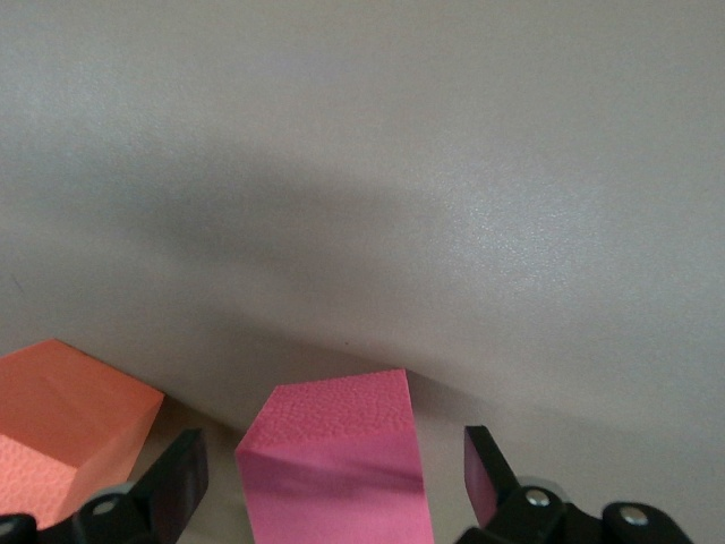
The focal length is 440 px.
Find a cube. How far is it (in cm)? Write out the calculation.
Position in the image: (331, 470)
Opposite edges: (243, 480), (419, 455)
Size in the image = √((419 - 243)² + (480 - 455)²) = 178 px
Physical size ≈ 5.7 cm
Depth = focal length · physical size / size in the image = 440 · 5.7 / 178 = 14.1 cm
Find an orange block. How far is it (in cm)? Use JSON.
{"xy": [76, 418], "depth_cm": 16.4}
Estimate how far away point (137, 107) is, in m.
0.182
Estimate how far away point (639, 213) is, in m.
0.179
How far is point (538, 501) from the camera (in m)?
0.103
